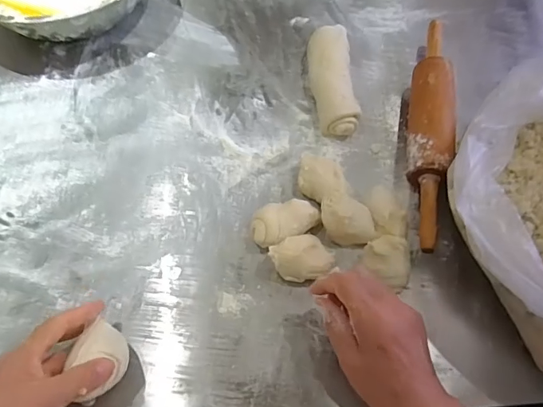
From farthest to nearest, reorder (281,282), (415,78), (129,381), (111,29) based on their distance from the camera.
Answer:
1. (111,29)
2. (415,78)
3. (281,282)
4. (129,381)

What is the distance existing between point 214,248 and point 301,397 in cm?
17.9

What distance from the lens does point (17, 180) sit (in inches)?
21.01

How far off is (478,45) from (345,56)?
0.209 meters

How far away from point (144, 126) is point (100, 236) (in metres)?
0.154

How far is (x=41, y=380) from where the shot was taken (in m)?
0.336

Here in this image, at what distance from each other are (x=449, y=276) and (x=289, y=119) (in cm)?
27.2

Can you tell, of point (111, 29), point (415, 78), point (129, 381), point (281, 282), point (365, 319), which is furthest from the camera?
point (111, 29)

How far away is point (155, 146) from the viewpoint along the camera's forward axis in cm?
55.7

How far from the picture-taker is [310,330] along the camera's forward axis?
0.453 m

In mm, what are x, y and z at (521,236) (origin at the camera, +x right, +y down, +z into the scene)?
(215, 28, 382)

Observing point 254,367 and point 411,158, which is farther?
point 411,158

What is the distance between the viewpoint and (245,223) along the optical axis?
50.9 centimetres

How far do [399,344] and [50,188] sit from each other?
1.371 feet

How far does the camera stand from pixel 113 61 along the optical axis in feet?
2.055

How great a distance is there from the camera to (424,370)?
0.354 m

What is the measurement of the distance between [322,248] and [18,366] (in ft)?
0.934

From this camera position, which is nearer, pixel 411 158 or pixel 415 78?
pixel 411 158

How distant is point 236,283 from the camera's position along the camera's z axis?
1.557ft

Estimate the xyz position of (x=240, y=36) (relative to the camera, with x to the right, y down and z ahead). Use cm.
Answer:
(-4.4, -23.8, 65.5)

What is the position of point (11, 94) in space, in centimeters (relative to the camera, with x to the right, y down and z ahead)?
(-33.6, -14.1, 59.9)

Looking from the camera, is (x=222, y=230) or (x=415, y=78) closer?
(x=222, y=230)

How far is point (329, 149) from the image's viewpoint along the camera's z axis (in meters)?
0.564
